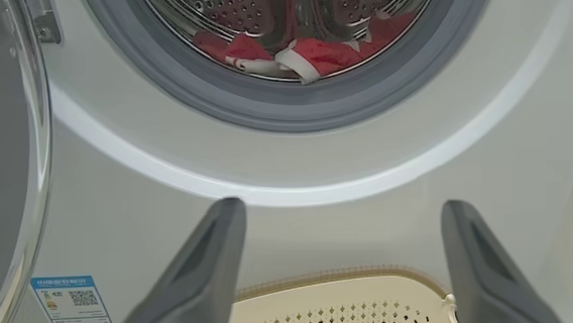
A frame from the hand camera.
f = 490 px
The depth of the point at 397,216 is 19 inches.
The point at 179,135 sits 18 inches from the camera.
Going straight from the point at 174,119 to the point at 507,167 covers 12 inches.
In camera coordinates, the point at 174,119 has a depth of 17 inches.
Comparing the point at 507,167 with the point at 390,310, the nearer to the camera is the point at 507,167.
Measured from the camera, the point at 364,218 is 19 inches away.
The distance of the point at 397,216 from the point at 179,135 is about 9 inches.
